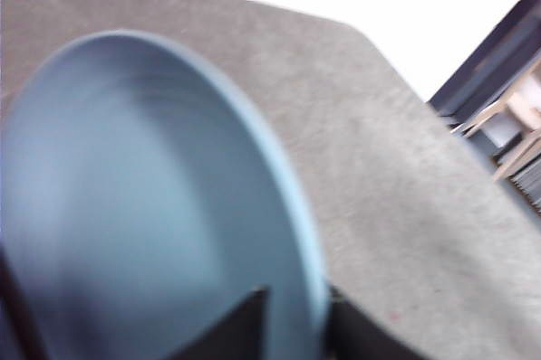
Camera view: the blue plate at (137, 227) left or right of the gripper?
Left
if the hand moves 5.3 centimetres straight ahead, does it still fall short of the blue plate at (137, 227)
Yes
